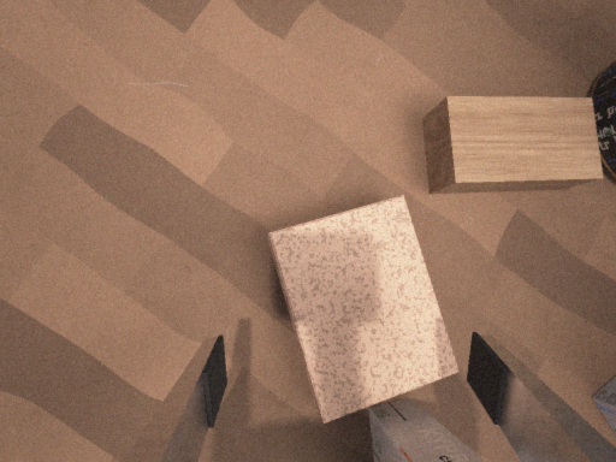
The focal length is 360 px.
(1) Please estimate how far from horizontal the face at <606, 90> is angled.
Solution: 90°.
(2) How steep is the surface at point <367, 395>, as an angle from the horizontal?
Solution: 0°.
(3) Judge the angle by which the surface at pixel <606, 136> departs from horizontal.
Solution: 90°.
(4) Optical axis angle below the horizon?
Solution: 80°.
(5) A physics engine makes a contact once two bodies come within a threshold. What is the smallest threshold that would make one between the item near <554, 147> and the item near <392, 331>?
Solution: 2.0cm.
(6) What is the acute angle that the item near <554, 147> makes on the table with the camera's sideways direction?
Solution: 3°.
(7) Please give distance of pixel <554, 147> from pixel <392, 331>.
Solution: 9.9cm.
